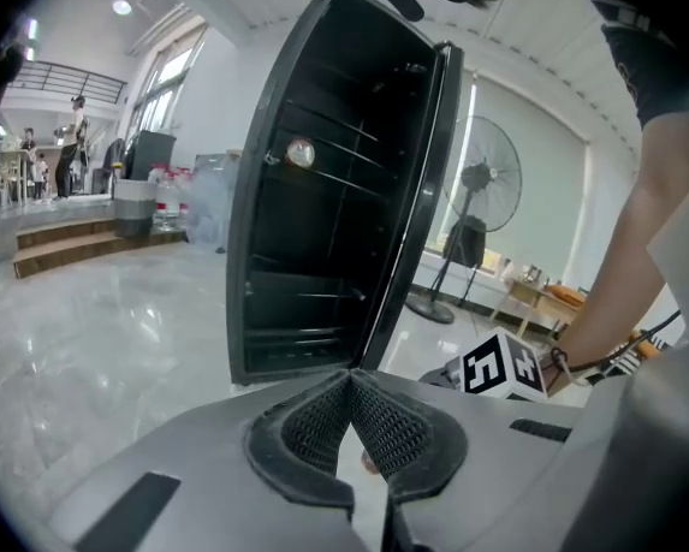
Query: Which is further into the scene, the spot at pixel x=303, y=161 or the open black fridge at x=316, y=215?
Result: open black fridge at x=316, y=215
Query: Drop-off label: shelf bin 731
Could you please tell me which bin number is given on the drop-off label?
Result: The drop-off label gives shelf bin 731.
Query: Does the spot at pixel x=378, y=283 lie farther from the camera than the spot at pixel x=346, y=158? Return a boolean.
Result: false
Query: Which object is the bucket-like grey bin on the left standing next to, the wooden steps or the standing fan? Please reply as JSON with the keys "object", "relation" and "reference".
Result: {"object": "grey bin", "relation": "next to", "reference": "wooden steps"}
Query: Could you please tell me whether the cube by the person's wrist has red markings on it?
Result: No, its markings are black.
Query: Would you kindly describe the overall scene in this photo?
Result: The photo shows a bright indoor space with a shiny pale floor, seen through a wide fisheye lens above a gripper. A tall dark cabinet with shelves stands open in the middle, and a person's arm reaches in from the right. In the background there are a fan, some steps and a few people.
